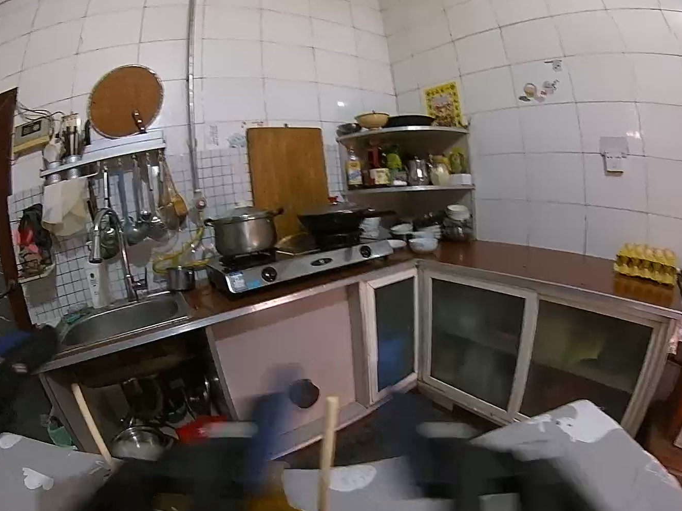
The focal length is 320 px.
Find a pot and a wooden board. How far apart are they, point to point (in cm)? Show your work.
Pot: at (246, 229), depth ≈ 109.9 cm
Wooden board: at (286, 162), depth ≈ 151.8 cm
Offset across the image ≈ 43.4 cm
Depth offset = 151.8 - 109.9 = 41.9 cm
Straight-line distance = √(offset across the image² + depth offset²) = √(43.4² + 41.9²) = 60.3 cm
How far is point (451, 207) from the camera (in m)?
1.659
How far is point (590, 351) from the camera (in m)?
0.811
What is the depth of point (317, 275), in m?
1.168
